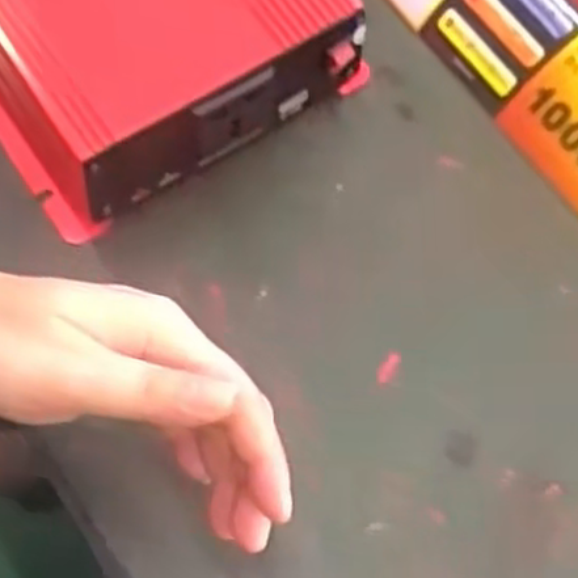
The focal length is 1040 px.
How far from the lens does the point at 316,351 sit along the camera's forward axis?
458mm

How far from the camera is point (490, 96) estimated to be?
502mm

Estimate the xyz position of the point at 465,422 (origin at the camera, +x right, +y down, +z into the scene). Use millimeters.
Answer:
(77, 58, 453)

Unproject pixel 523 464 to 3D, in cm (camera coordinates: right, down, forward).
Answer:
(10.0, 7.5, 44.5)

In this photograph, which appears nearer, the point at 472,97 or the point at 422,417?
the point at 422,417

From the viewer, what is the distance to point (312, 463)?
1.434 feet

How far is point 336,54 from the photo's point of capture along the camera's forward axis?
44.9 centimetres

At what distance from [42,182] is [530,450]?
9.70 inches

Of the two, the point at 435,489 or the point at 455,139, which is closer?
the point at 435,489

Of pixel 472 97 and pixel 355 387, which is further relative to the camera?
pixel 472 97

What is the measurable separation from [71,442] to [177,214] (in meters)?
0.111

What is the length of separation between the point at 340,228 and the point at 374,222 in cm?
1.6

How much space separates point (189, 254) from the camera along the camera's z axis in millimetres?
466

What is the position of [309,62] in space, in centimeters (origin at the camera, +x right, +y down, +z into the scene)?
(0.9, -9.7, 45.0)

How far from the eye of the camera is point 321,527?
0.429m

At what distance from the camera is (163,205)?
468 mm

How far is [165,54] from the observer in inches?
17.99

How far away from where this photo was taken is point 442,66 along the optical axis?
1.669 feet

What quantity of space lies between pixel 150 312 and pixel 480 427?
0.177 metres

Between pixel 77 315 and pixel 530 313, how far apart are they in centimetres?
22.5

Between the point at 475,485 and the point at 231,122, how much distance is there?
7.33 inches
